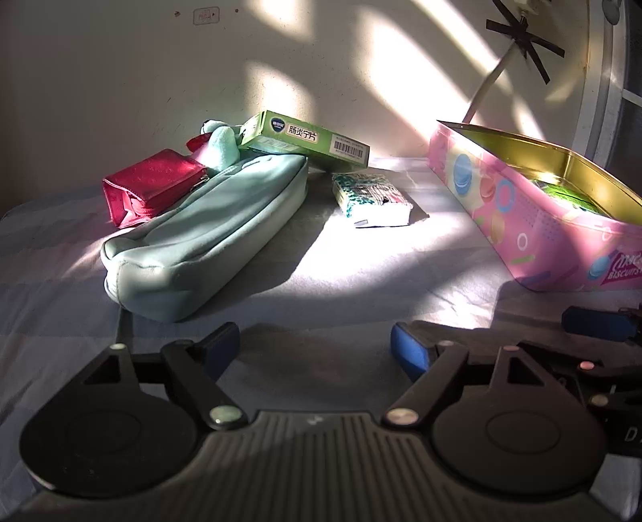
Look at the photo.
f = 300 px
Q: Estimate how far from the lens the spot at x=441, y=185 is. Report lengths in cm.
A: Approx. 34.2 cm
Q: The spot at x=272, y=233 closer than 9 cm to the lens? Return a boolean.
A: False
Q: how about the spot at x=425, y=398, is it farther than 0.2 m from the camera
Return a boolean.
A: False
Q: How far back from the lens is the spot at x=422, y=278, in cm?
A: Approx. 19.9 cm
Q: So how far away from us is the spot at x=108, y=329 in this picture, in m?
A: Approx. 0.156 m
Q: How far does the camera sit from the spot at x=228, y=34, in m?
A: Approx. 0.291 m
